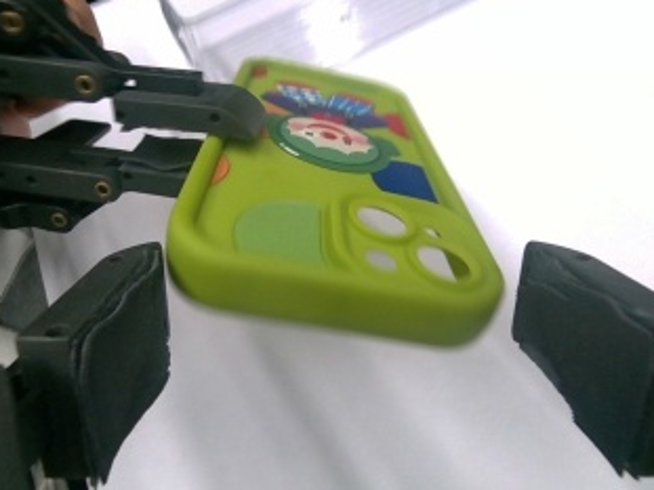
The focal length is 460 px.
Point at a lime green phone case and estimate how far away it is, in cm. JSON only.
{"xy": [324, 234], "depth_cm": 9.8}
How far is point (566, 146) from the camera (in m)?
0.252
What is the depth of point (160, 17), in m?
0.407
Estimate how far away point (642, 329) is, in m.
0.065
